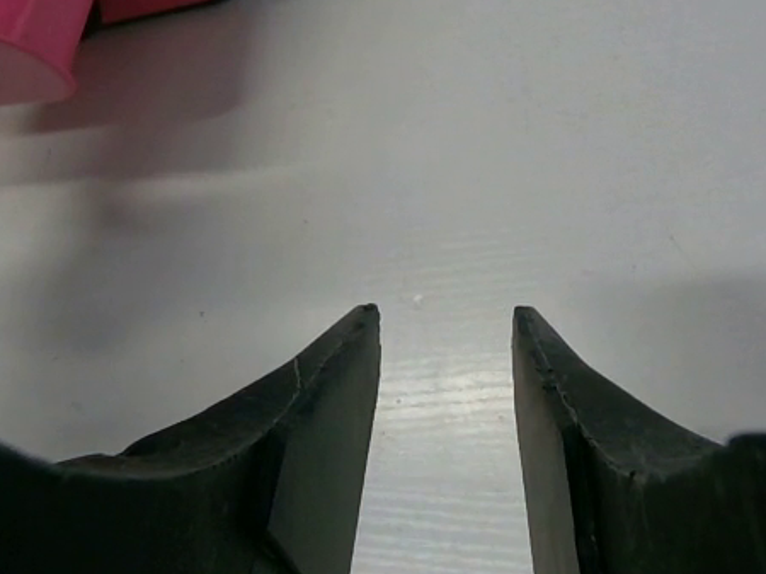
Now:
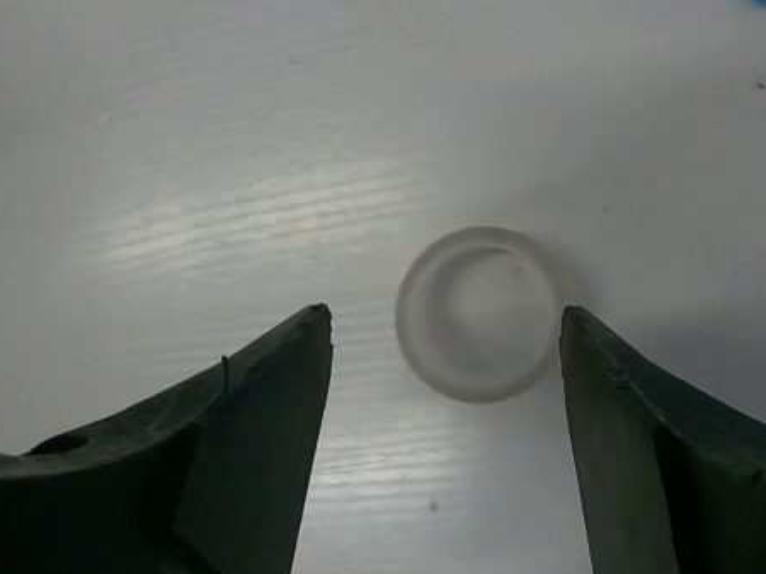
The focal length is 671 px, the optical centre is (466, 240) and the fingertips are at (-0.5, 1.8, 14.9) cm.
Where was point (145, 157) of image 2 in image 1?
[446, 334]
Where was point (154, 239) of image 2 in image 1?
[441, 405]
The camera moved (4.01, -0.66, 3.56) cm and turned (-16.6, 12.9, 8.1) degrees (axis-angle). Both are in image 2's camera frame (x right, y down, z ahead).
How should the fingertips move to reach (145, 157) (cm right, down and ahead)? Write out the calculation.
Match in image 1: (446, 334)
Lens distortion: small
Corrected for the turn = (446, 334) rotated by (16.6, -12.9, -8.1) degrees = (290, 151)
Disparity in x = 290 - 145 = 145 px
Pixels from centre = 290 - 466 = -176 px
Depth = (focal length × move right - pixels from centre × move ahead) / disparity = (671 × 4.01 - (-176) × 3.56) / 145 = (2690.71 - (-626.56)) / 145 = 3317.27 / 145 = 22.9 cm
Right of the camera = (x - centre x) × depth / focal length = (145 - 466) × 22.9 / 671 = -11.0 cm
Down from the camera = (y - centre y) × depth / focal length = (157 - 240) × 22.9 / 671 = -2.8 cm
Offset = (right, down, depth) - fingertips = (-11.0, -2.8, 22.9) - (-0.5, 1.8, 14.9) = (-10.5, -4.6, 8.0) cm
Between the fingers? no
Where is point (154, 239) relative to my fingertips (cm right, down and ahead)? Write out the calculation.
Match in image 1: (441, 405)
Lens distortion: small
Corrected for the turn = (441, 405) rotated by (16.6, -12.9, -8.1) degrees = (298, 222)
Disparity in x = 298 - 154 = 144 px
Pixels from centre = 298 - 466 = -168 px
Depth = (focal length × move right - pixels from centre × move ahead) / disparity = (671 × 4.01 - (-168) × 3.56) / 144 = (2690.71 - (-598.08)) / 144 = 3288.79 / 144 = 22.8 cm
Right of the camera = (x - centre x) × depth / focal length = (154 - 466) × 22.8 / 671 = -10.6 cm
Down from the camera = (y - centre y) × depth / focal length = (239 - 240) × 22.8 / 671 = 0.0 cm
Offset = (right, down, depth) - fingertips = (-10.6, 0.0, 22.8) - (-0.5, 1.8, 14.9) = (-10.1, -1.8, 7.9) cm
Between the fingers? no
